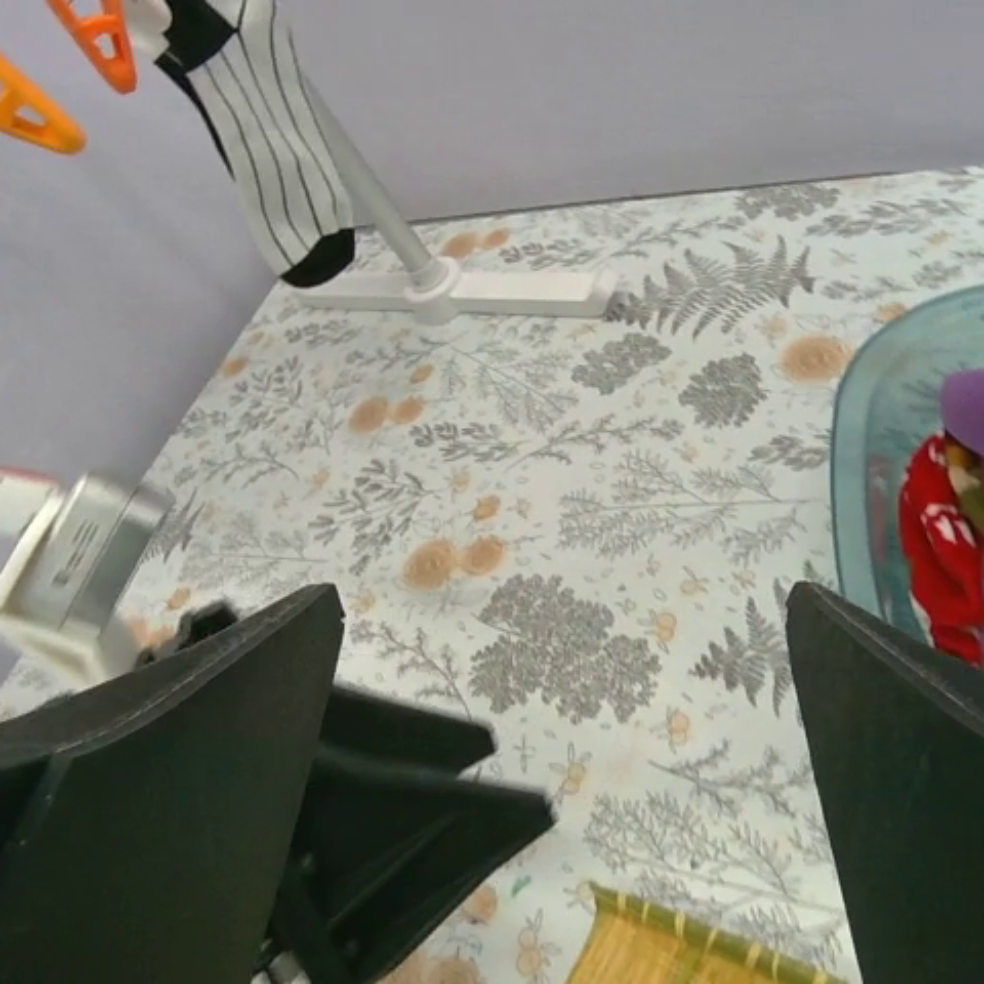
[request] Robot, how far are your fingertips from the striped sock seen at (271, 144)? Reply in plain English.
[reply] 425 mm away.
